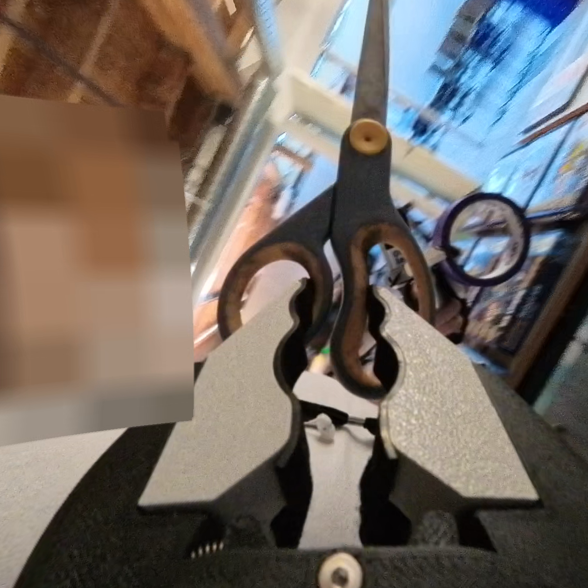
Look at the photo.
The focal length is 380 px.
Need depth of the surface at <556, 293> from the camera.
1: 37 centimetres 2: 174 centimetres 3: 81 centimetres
3
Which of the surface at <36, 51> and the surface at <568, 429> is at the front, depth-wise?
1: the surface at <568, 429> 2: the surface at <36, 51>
1
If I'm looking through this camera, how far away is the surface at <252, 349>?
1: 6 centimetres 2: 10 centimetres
2
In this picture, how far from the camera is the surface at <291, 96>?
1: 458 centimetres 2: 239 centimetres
1
